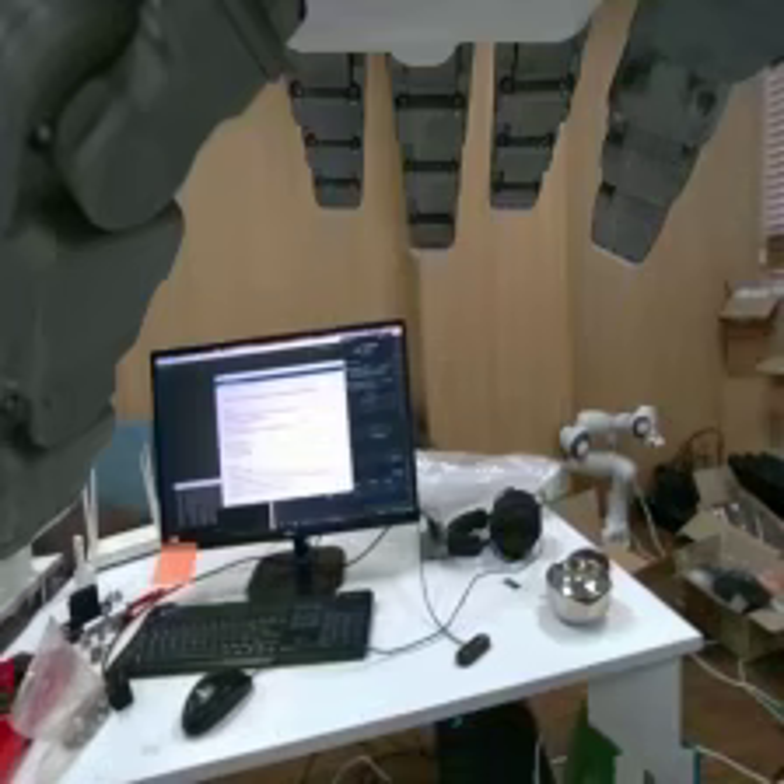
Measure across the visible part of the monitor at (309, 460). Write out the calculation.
True size ≈ 53.1 cm
Edge pixels: (160, 473), (412, 452)
Apparent size = √((412 − 160)² + (473 − 452)²) = 253 px
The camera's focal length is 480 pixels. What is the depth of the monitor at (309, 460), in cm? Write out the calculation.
Depth = focal length × true size / apparent size = 480 × 53.1 / 253 = 100.7 cm
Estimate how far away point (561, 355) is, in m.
2.652
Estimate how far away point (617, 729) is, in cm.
78.8
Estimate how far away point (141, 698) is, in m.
0.759
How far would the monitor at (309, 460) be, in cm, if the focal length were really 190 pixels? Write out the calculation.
Depth = focal length × true size / apparent size = 190 × 53.1 / 253 = 39.9 cm
